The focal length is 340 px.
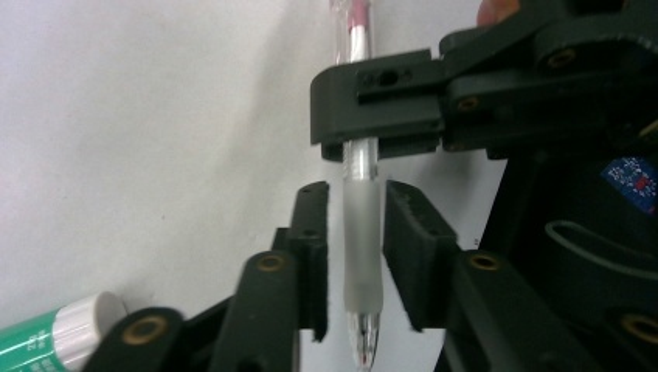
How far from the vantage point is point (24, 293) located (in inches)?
5.49

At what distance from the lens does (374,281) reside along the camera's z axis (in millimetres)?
98

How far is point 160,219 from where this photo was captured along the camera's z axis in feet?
0.495

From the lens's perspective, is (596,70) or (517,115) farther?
(517,115)

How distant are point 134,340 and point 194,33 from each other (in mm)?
153

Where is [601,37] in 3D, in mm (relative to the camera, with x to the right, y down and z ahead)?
(52, -28, 63)

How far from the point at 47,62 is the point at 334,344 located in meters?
0.184

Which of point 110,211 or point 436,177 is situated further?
point 436,177

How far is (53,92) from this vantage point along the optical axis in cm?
15.1

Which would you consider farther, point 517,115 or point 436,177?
point 436,177

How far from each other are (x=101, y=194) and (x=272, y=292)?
4.99 inches

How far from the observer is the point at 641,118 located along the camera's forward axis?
10.5 centimetres

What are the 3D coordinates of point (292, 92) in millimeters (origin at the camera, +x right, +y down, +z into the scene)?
(-18, -47, 168)

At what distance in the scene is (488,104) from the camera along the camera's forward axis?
0.098 m

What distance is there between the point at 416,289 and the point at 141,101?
14.7 centimetres

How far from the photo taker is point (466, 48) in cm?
8.9

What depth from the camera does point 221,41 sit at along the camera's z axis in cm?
16.6

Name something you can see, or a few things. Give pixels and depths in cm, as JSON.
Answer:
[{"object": "frosted grip", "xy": [362, 233], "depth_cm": 9.8}]
